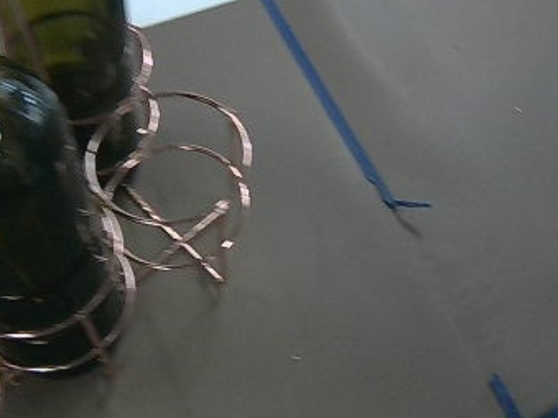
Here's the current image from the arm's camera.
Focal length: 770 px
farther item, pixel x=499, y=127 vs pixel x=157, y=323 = Pixel x=499, y=127.
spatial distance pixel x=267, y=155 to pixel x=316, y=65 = 93 mm.
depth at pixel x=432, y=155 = 561 mm.
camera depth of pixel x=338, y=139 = 563 mm.
